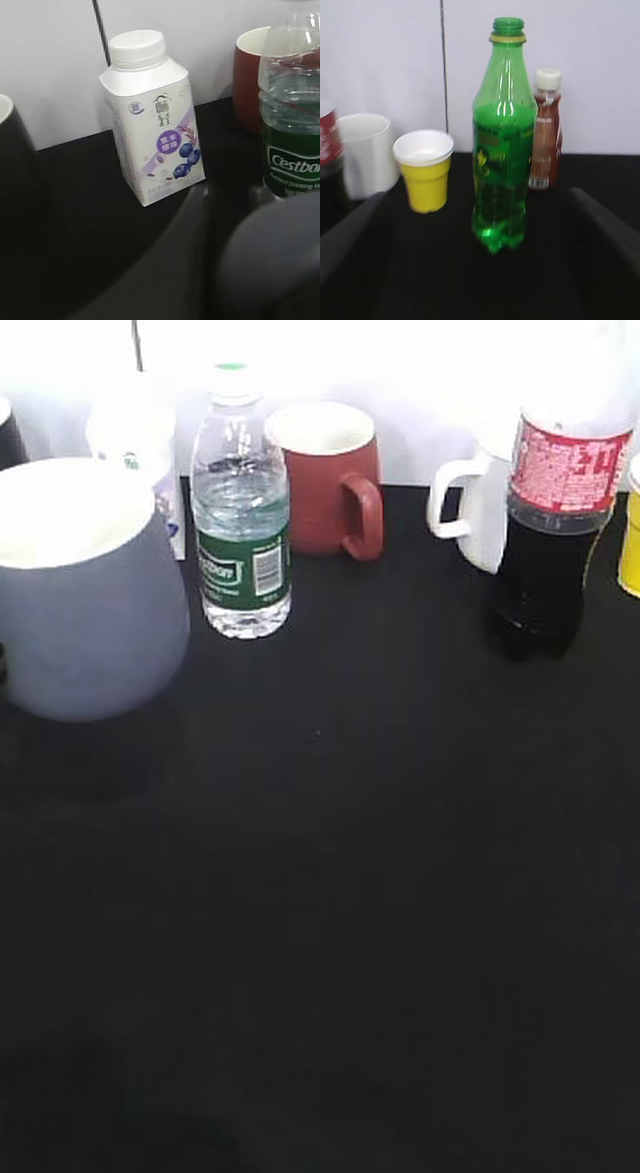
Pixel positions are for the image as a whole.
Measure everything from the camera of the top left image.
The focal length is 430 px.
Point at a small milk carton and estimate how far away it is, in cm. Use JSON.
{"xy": [154, 117], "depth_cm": 30.2}
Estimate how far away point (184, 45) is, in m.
0.429
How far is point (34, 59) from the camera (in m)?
0.375
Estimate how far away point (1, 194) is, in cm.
28.9
